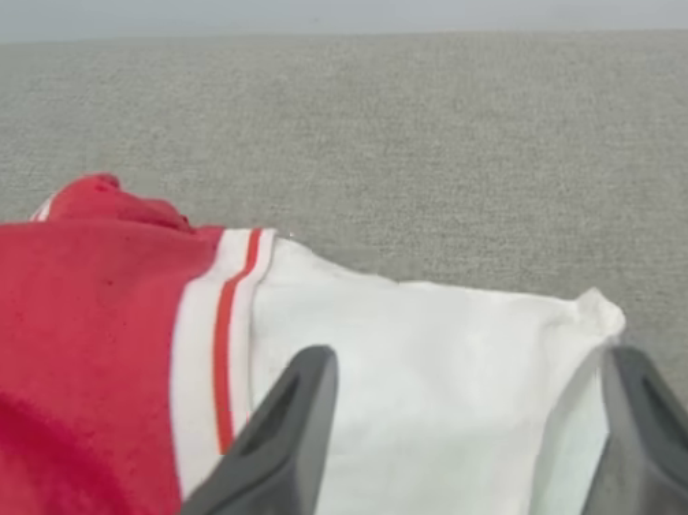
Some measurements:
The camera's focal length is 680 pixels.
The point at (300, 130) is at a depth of 12 inches.
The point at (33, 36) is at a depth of 23 inches.
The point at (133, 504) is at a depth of 6 inches.
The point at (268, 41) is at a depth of 16 inches.
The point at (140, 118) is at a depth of 13 inches.
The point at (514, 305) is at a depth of 7 inches.
